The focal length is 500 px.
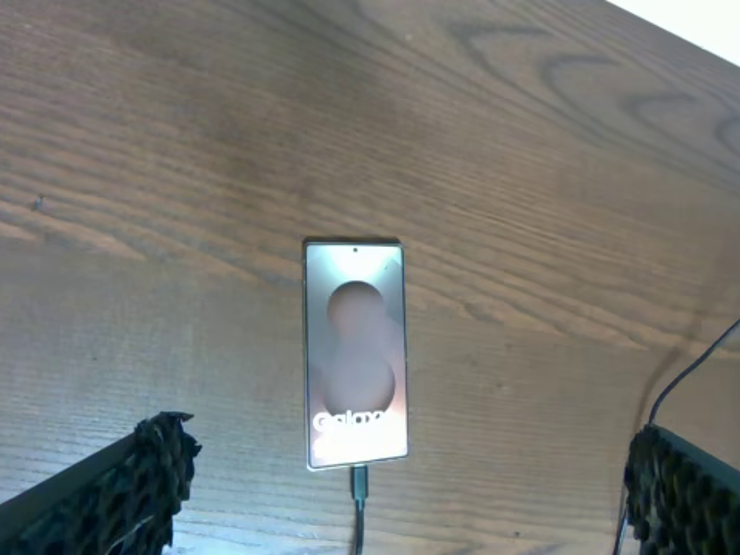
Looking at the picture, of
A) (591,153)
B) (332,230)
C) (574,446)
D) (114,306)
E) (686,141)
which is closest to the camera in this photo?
(114,306)

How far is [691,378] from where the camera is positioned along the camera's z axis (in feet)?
1.59

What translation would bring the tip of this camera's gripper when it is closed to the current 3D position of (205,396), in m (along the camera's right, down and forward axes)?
(-0.117, 0.047, 0.253)

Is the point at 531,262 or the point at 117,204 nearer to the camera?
the point at 117,204

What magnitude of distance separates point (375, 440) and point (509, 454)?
122mm

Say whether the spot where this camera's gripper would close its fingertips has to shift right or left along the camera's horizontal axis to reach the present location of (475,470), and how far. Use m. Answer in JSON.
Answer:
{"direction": "right", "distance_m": 0.080}

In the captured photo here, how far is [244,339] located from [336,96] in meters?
0.20

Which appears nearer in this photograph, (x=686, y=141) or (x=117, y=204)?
(x=117, y=204)

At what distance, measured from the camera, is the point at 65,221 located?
0.33 metres

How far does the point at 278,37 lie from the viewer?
388 millimetres

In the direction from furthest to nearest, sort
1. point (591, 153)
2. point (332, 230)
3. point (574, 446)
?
1. point (591, 153)
2. point (574, 446)
3. point (332, 230)

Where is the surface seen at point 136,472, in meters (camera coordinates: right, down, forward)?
(-0.040, 0.033, 0.088)

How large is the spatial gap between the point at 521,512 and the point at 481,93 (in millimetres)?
365

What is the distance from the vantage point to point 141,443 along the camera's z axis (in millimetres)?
91

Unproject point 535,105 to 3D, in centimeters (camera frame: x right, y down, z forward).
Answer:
(15.5, -16.1, 45.6)

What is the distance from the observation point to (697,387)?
48.6 centimetres

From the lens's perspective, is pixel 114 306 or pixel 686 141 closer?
pixel 114 306

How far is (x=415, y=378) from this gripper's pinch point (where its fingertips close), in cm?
30.5

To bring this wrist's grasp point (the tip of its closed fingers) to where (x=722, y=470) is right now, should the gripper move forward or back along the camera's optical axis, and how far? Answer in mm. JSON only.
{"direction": "back", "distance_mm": 23}

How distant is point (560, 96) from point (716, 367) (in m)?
0.33

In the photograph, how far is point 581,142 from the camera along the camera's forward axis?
1.539 feet

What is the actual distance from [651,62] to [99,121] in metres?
0.52

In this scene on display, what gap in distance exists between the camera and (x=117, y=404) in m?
0.33

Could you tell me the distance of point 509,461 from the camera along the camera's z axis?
413 millimetres

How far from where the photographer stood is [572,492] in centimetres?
42.8

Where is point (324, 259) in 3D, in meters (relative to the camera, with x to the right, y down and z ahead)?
(-0.033, -0.013, 0.373)

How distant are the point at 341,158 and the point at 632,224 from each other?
0.30 meters
